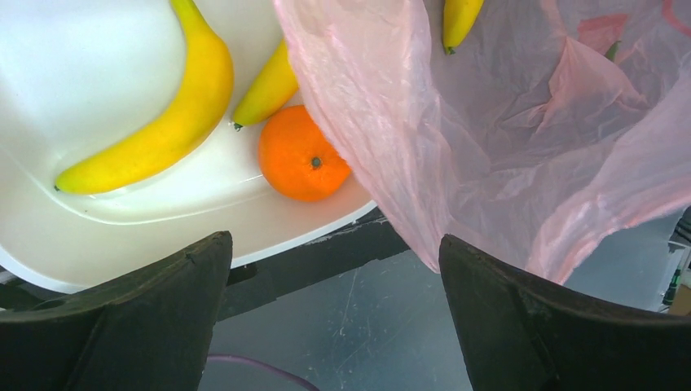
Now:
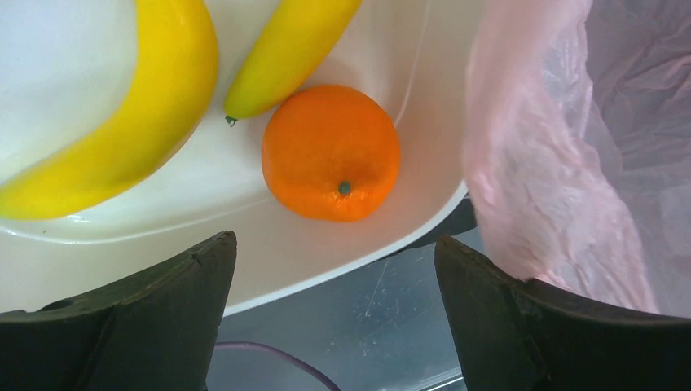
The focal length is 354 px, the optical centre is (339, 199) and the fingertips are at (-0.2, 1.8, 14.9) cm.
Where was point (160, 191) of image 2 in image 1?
[180, 184]
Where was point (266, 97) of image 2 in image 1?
[263, 108]
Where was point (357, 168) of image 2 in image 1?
[323, 148]
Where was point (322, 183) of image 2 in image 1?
[300, 157]
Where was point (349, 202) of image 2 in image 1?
[320, 174]
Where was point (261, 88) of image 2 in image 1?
[260, 100]
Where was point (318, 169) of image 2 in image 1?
[297, 147]
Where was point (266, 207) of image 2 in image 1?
[262, 199]
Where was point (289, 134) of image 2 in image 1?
[279, 128]
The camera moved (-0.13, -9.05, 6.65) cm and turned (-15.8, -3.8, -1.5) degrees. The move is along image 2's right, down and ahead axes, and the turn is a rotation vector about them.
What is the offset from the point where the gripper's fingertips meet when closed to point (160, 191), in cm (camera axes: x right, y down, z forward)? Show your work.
In image 1: (180, 184)
Lens distortion: small
Corrected for the turn = (180, 184) rotated by (15.8, 3.8, 1.5) degrees = (202, 80)
Disparity in y = 80 - 191 = -111 px
Pixels from centre = 80 - 199 = -119 px
Depth = (focal length × move down - pixels from centre × move ahead) / disparity = (354 × (-9.05) - (-119) × 6.65) / (-111) = (-3203.7 - (-791.35)) / (-111) = -2412.35 / (-111) = 21.7 cm
Right of the camera = (x - centre x) × depth / focal length = (160 - 339) × 21.7 / 354 = -11.0 cm
Down from the camera = (y - centre y) × depth / focal length = (191 - 199) × 21.7 / 354 = -0.5 cm
From the fingertips = (right, down, depth) - fingertips = (-11.0, -0.5, 21.7) - (-0.2, 1.8, 14.9) = (-10.8, -2.3, 6.8) cm
Between the fingers? no
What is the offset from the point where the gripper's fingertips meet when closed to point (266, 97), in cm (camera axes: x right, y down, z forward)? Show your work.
In image 1: (263, 108)
Lens distortion: small
Corrected for the turn = (263, 108) rotated by (15.8, 3.8, 1.5) degrees = (284, -7)
Disparity in y = -7 - 97 = -104 px
Pixels from centre = -7 - 199 = -206 px
Depth = (focal length × move down - pixels from centre × move ahead) / disparity = (354 × (-9.05) - (-206) × 6.65) / (-104) = (-3203.7 - (-1369.9)) / (-104) = -1833.8 / (-104) = 17.6 cm
Right of the camera = (x - centre x) × depth / focal length = (266 - 339) × 17.6 / 354 = -3.6 cm
Down from the camera = (y - centre y) × depth / focal length = (97 - 199) × 17.6 / 354 = -5.1 cm
From the fingertips = (right, down, depth) - fingertips = (-3.6, -5.1, 17.6) - (-0.2, 1.8, 14.9) = (-3.4, -6.9, 2.7) cm
Between the fingers? no
